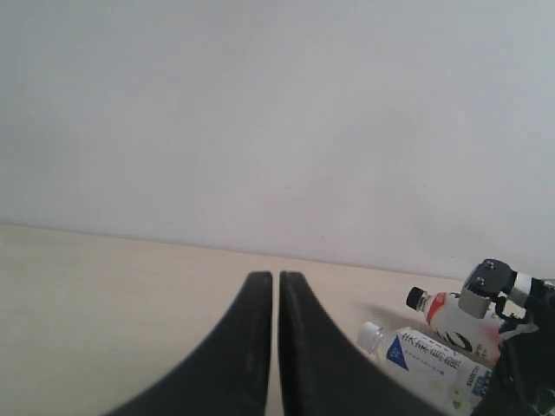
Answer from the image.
Depth ordering question: point <29, 269> in front of point <382, 203> relative to the camera? (Y/N)
Y
camera to point <440, 141> distance pls
No need to be exact. Tell me briefly.
Roughly 69 centimeters from the viewpoint.
What's the depth of point <451, 94> in this frame? No need to be exact. Tell me briefly.
Close to 66 centimeters.
Give me the depth of point <296, 48>. No need to be exact. Tell me briefly.
Somewhere near 61 centimeters.
From where this photo was taken, how far away is point <381, 327>? No need to be exact. Tell me briefly.
58 centimeters.
Next, the distance between point <29, 269> and point <296, 48>. No need to be exact. Tell me briefly.
Straight line: 46 centimeters.
